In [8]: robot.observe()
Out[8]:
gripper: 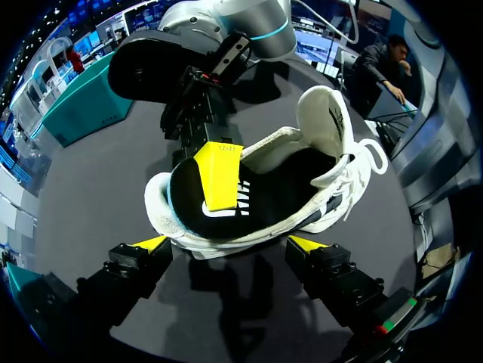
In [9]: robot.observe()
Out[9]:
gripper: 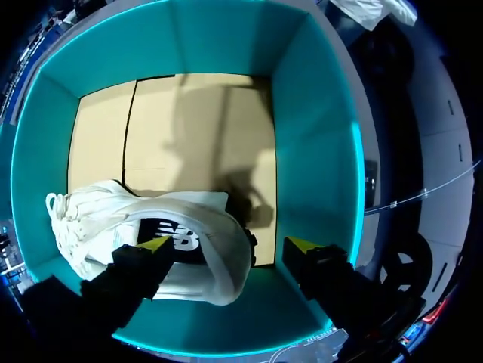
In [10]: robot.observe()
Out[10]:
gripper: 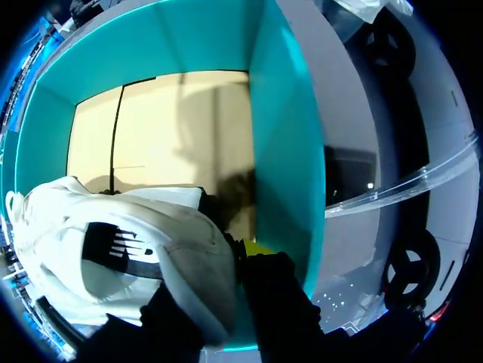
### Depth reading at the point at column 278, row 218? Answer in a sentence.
It's 12.2 centimeters away.

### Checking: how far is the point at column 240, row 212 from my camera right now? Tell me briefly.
Estimated at 20.5 centimeters.

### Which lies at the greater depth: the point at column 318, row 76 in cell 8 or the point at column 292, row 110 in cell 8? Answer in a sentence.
The point at column 318, row 76 in cell 8 is the more distant one.

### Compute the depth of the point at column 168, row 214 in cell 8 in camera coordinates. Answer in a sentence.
The depth is 9.8 centimeters.

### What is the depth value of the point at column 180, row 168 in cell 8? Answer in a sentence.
The depth is 9.1 centimeters.

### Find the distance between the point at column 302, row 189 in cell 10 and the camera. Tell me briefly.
Around 8.3 centimeters.

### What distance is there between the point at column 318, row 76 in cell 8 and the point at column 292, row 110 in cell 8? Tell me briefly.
Roughly 27.9 centimeters.

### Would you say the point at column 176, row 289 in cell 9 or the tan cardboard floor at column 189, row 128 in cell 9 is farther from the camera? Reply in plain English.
Farther: the tan cardboard floor at column 189, row 128 in cell 9

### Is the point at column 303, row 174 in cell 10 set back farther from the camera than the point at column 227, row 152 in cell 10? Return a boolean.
false

